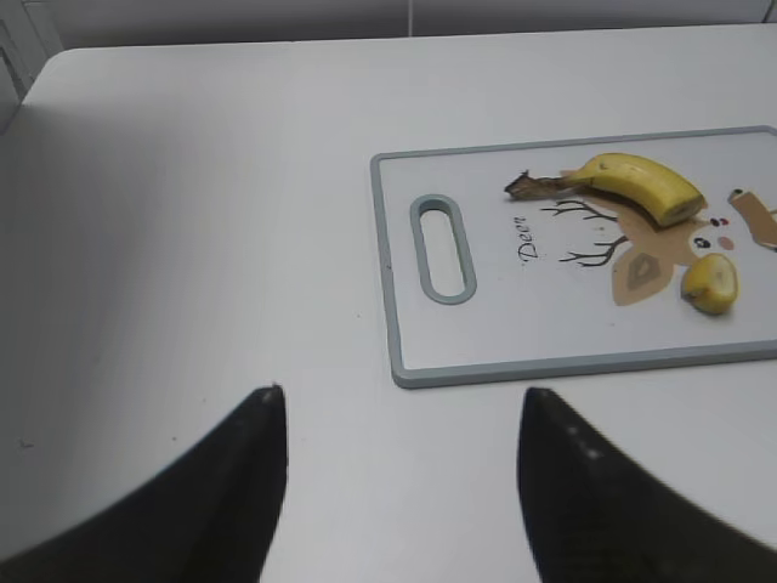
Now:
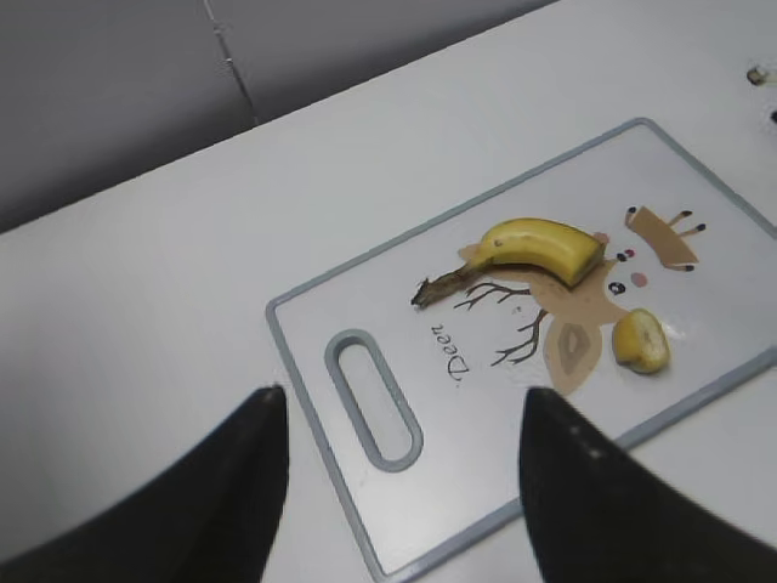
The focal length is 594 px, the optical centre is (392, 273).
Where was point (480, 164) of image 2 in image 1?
[605, 118]
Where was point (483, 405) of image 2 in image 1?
[541, 285]
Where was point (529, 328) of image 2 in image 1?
[606, 246]
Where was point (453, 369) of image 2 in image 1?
[523, 252]
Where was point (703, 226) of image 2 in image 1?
out of view
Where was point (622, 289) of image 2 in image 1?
[706, 245]
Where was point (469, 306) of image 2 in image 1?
[555, 213]
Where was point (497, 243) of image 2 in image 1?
[602, 166]
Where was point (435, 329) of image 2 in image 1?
[517, 219]
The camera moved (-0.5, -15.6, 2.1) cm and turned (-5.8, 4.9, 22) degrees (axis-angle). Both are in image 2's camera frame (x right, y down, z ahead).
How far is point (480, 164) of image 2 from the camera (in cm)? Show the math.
Same point in image 1: (605, 118)
Lens distortion: small
With the camera's turn undone = (605, 118) rotated by (5.8, -4.9, -22) degrees = (472, -4)
Parallax in y = -4 - 164 = -168 px
Pixels from centre = -4 - 273 = -277 px
Depth = (focal length × move down - pixels from centre × move ahead) / parallax = (594 × (-15.6) - (-277) × 2.1) / (-168) = (-9266.4 - (-581.7)) / (-168) = -8684.7 / (-168) = 51.7 cm
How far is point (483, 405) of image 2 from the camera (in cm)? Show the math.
Same point in image 1: (541, 285)
Lens distortion: small
With the camera's turn undone = (541, 285) rotated by (5.8, -4.9, -22) degrees = (472, 180)
Parallax in y = 180 - 405 = -225 px
Pixels from centre = 180 - 273 = -93 px
Depth = (focal length × move down - pixels from centre × move ahead) / parallax = (594 × (-15.6) - (-93) × 2.1) / (-225) = (-9266.4 - (-195.3)) / (-225) = -9071.1 / (-225) = 40.3 cm
